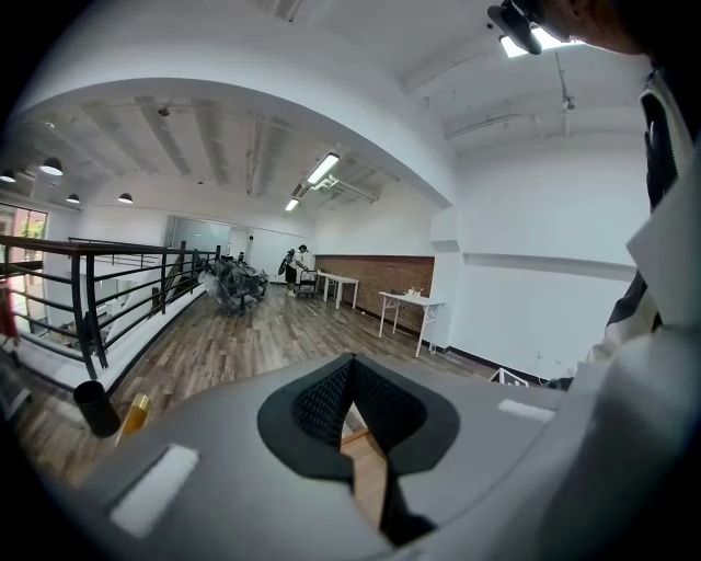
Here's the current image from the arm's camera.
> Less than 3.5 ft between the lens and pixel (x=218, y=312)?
No.
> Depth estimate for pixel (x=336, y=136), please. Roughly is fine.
4 ft.
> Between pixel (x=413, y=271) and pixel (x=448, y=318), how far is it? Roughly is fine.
4 ft.
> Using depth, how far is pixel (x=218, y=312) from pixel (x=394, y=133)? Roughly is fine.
12 ft.
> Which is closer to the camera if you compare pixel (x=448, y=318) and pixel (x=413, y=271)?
Pixel (x=448, y=318).
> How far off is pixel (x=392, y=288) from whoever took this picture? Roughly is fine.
11 ft.
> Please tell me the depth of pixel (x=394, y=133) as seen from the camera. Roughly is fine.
4 ft.
